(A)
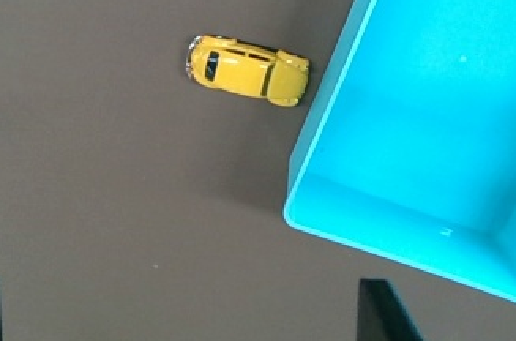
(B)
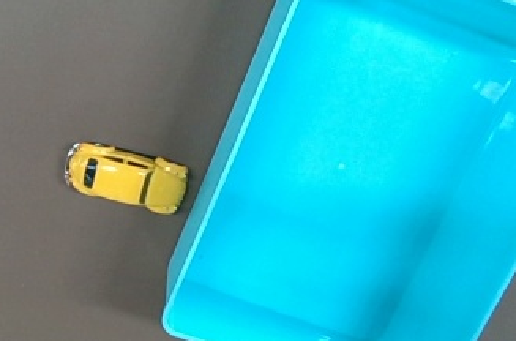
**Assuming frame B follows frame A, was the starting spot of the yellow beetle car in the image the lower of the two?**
no

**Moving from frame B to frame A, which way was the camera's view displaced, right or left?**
left

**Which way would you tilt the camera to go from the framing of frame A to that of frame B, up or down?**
up

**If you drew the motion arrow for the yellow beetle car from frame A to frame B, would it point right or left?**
left

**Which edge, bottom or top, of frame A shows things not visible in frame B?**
bottom

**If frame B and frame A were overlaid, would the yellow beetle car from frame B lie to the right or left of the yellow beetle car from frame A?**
left

